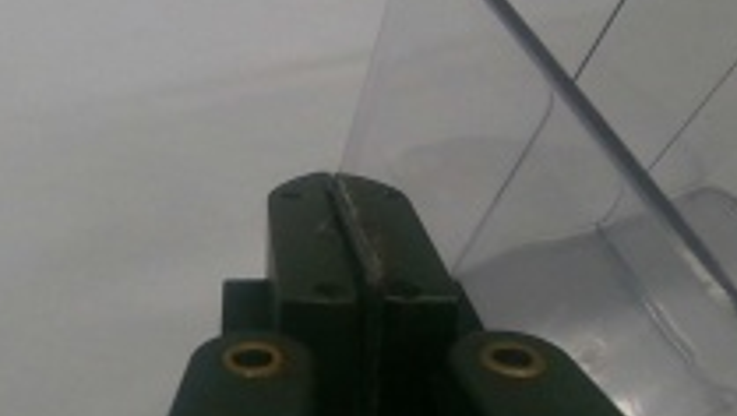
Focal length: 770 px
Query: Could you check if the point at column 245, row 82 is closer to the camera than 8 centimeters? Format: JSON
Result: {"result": false}
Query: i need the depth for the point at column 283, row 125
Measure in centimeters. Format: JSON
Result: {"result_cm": 20}
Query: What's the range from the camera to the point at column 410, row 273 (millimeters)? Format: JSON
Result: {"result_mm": 88}
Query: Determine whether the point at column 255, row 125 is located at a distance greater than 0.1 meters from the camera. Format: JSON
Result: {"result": true}
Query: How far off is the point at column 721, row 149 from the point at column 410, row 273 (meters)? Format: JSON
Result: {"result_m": 0.16}
